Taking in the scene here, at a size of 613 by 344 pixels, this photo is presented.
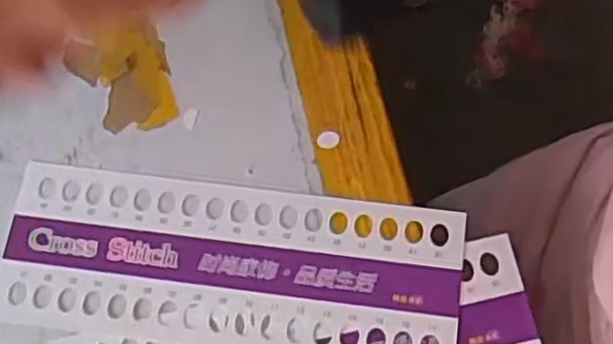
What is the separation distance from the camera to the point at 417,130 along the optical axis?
115.5 centimetres

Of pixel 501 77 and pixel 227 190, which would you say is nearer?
pixel 227 190

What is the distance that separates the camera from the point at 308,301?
1.239ft

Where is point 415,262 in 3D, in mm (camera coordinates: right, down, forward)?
(58, 47, 378)

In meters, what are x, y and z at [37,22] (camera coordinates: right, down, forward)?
(-0.105, -0.059, 0.288)

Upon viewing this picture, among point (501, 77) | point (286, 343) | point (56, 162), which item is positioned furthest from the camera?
point (501, 77)

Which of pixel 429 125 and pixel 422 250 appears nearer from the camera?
pixel 422 250

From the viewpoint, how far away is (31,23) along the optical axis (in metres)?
0.288

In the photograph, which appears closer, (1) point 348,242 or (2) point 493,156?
(1) point 348,242

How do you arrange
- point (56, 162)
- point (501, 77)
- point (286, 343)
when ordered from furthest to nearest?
1. point (501, 77)
2. point (56, 162)
3. point (286, 343)

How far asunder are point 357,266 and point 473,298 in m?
0.061

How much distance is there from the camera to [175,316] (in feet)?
1.258

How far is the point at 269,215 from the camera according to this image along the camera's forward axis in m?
0.394

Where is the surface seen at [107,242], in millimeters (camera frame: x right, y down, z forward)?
(-105, 37, 399)

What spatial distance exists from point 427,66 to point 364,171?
822 millimetres

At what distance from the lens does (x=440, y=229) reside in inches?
14.96

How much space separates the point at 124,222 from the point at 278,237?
0.084 metres

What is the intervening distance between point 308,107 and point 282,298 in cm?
10.7

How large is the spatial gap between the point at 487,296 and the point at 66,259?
0.727 ft

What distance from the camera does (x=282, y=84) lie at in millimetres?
414

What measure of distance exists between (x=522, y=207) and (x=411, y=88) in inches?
28.59

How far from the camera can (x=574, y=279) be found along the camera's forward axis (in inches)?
15.67

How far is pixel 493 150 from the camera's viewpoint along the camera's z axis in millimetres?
1148
